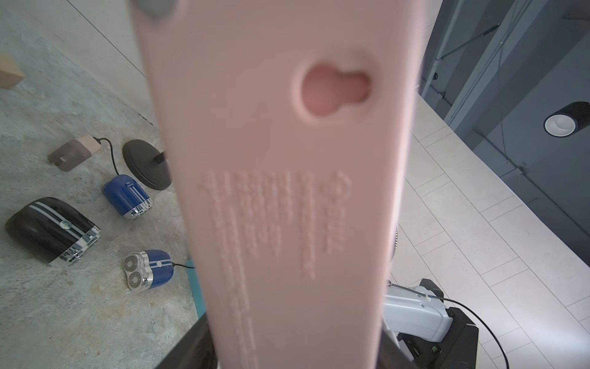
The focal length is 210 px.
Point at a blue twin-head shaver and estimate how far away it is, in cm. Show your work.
Location: (150, 269)
Edges: (144, 250), (154, 287)
Size in the image = sqrt((154 - 144)**2 + (287 - 250)**2) = 38 px
Actual size ~ 5.4 cm
Distance = focal length * actual size / size in the image = 210 * 5.4 / 38 = 29.8 cm
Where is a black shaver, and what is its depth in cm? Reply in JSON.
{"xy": [51, 230], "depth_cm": 22.1}
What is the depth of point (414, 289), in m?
0.337
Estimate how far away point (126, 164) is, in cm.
38.2
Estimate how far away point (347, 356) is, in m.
0.061
